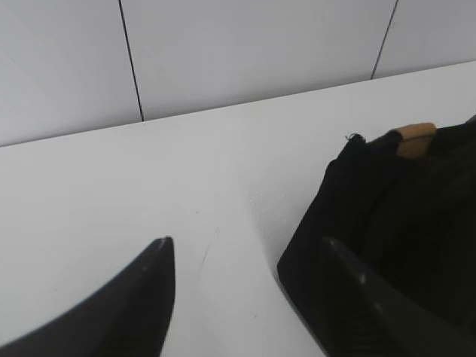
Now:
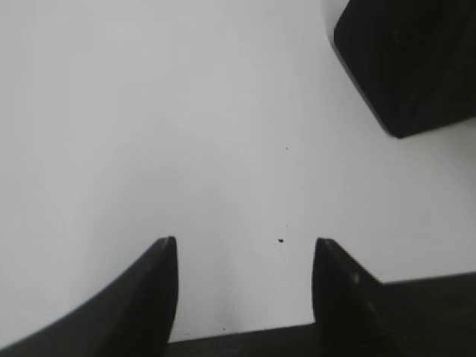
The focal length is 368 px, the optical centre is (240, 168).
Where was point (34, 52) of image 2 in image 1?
out of view
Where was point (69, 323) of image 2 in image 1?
on the gripper
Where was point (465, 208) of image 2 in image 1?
out of view
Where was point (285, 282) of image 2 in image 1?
out of view
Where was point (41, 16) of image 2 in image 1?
out of view
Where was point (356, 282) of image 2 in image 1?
on the gripper
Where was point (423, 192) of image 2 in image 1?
out of view
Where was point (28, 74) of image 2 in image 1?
out of view
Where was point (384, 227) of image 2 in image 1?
out of view
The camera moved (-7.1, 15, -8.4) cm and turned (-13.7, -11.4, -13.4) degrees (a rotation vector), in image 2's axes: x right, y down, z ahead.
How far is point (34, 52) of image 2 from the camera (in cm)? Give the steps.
In image 1: out of view, so can't triangulate
Depth by eye ≈ 37.3 cm
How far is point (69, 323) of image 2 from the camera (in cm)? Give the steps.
In image 1: it moves with the camera, so can't triangulate
Depth by eye ≈ 7.1 cm
